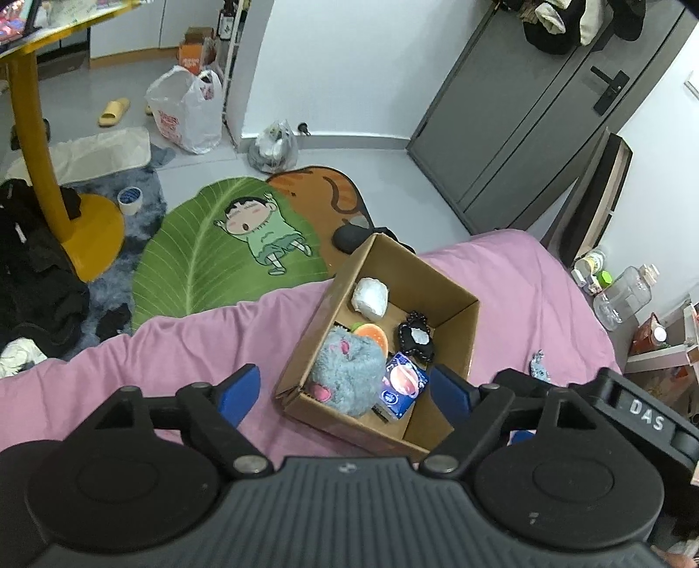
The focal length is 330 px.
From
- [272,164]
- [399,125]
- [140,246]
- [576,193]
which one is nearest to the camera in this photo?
[576,193]

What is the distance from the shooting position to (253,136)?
1107mm

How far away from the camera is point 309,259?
0.992 meters

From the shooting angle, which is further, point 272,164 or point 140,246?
point 272,164

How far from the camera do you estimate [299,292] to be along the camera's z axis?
15.40 inches

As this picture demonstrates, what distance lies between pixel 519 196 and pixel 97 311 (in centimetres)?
149.6

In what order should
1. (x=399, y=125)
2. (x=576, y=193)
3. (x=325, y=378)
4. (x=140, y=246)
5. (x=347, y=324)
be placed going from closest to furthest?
1. (x=325, y=378)
2. (x=347, y=324)
3. (x=576, y=193)
4. (x=140, y=246)
5. (x=399, y=125)

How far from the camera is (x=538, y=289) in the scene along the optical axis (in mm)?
556

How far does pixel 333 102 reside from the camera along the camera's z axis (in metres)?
1.157

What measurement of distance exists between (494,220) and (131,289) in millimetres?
1373

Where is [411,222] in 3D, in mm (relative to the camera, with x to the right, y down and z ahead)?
(266, -278, 1283)

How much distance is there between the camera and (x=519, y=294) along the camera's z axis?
0.535 metres

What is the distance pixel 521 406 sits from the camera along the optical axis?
0.277ft

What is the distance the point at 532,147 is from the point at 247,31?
3.813ft

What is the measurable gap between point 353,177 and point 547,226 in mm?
821

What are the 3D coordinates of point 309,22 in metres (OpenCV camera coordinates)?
(-0.122, -0.879, 0.789)

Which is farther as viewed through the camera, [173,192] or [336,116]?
[336,116]

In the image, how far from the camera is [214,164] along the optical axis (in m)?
1.074

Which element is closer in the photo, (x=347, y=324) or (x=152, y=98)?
(x=347, y=324)

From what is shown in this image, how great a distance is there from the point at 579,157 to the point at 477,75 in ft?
1.926

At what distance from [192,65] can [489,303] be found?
5.388 feet

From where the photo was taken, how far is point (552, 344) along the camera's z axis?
0.500 m

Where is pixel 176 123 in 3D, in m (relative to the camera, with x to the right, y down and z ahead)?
(-0.602, -0.592, 0.926)
